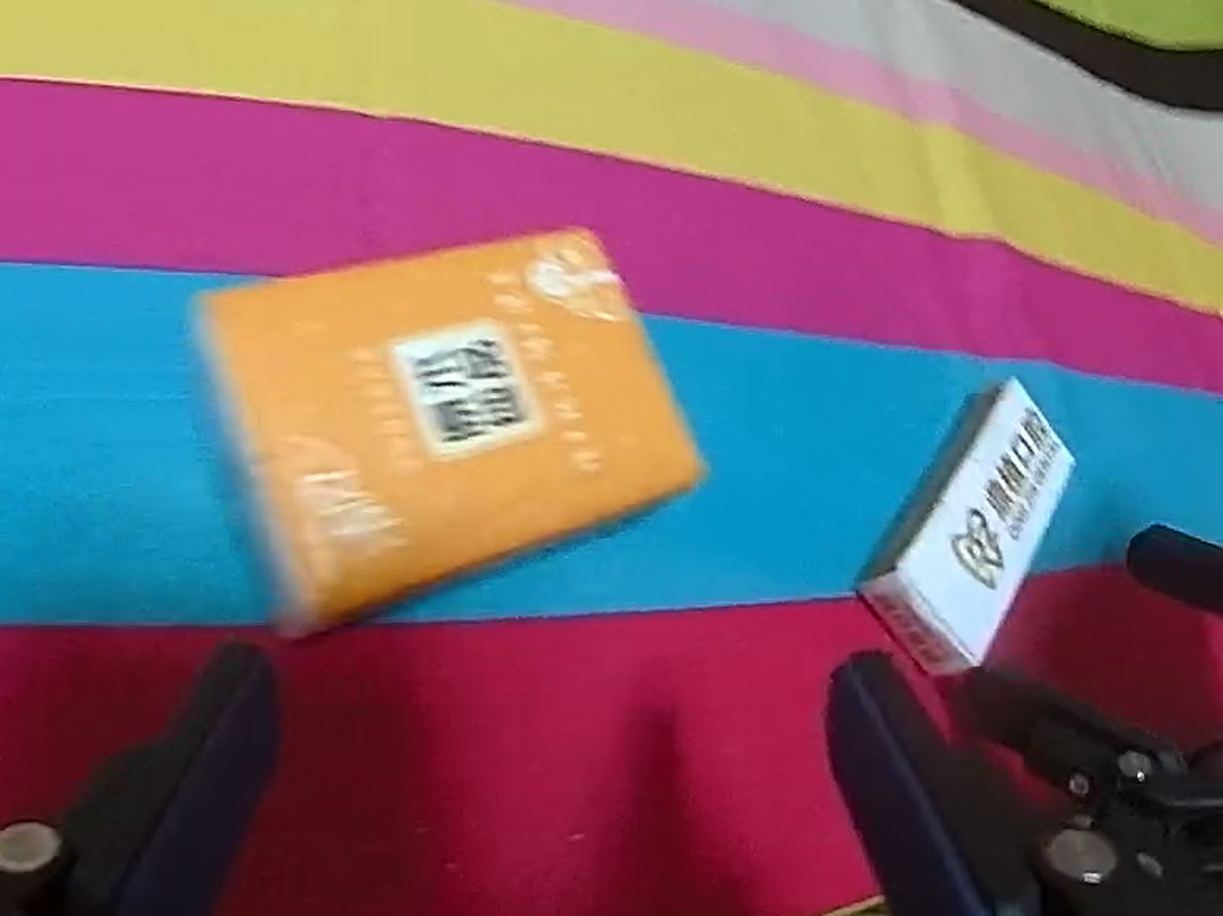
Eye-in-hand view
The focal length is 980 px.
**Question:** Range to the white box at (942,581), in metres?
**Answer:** 0.192 metres

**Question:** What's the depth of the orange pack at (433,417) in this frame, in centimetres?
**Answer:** 14.2 centimetres

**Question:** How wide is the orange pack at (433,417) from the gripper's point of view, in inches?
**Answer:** 1.9 inches

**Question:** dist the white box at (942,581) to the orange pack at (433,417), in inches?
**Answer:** 4.6 inches

